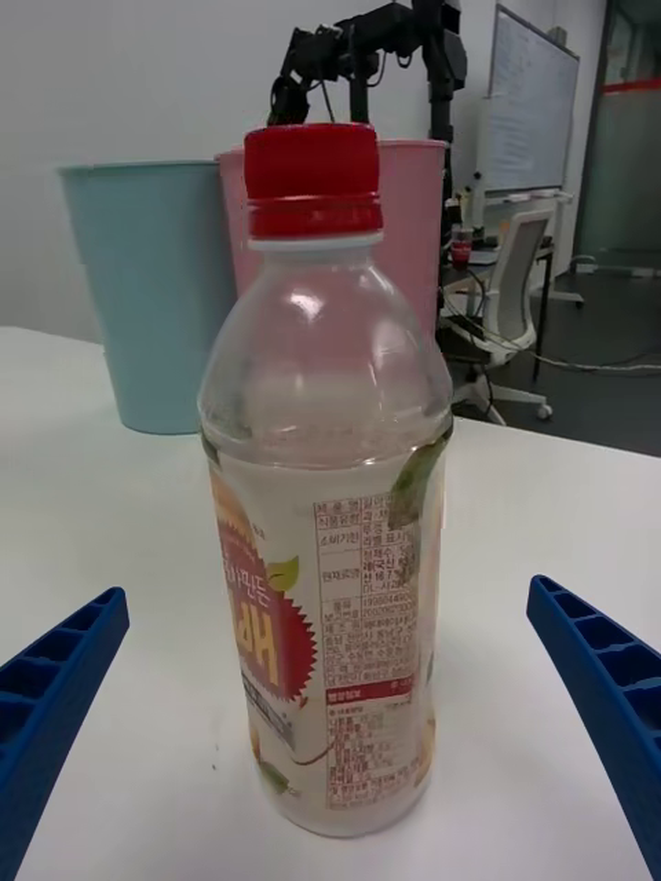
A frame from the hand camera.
the depth move for the bottle to reach the pink bin at (412, 182), relative to the camera, is farther
Along the image's vertical axis, the pink bin at (412, 182) is displaced from the bottle in this direction: up.
